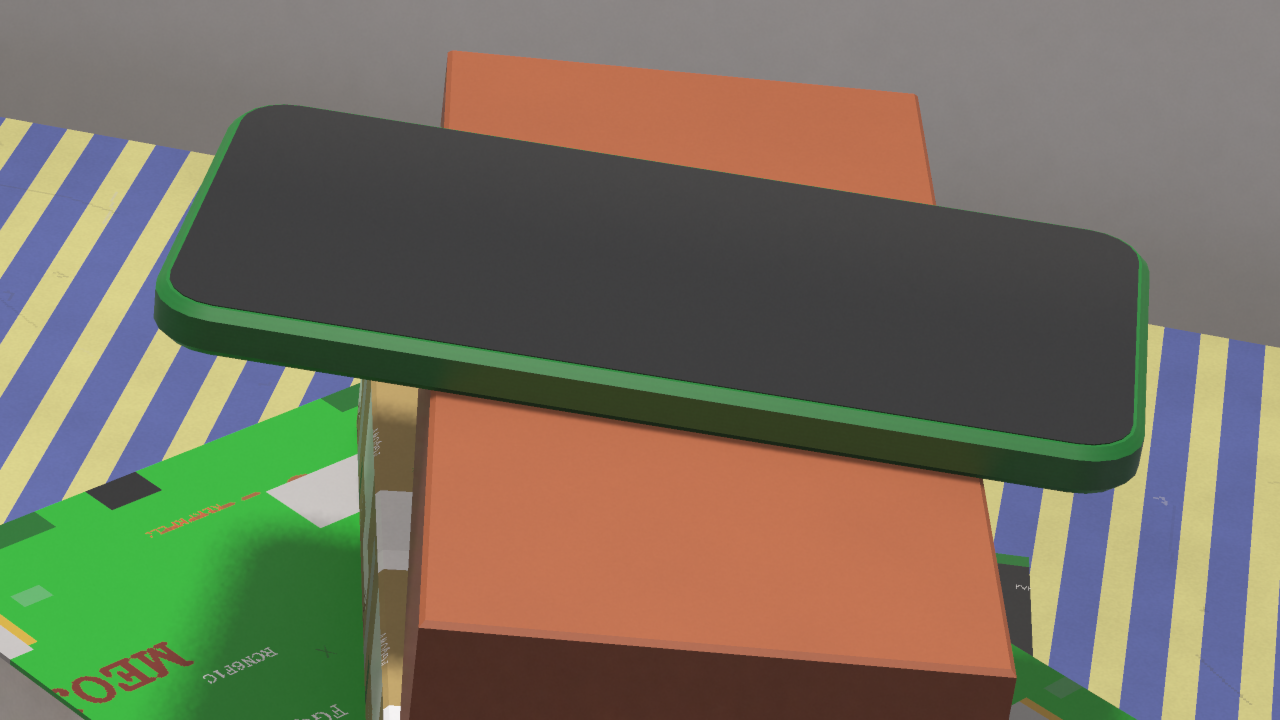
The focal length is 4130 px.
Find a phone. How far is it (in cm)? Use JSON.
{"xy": [666, 297], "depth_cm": 62.3}
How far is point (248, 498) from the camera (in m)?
0.720
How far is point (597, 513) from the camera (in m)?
0.583
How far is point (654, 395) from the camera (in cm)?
60.1
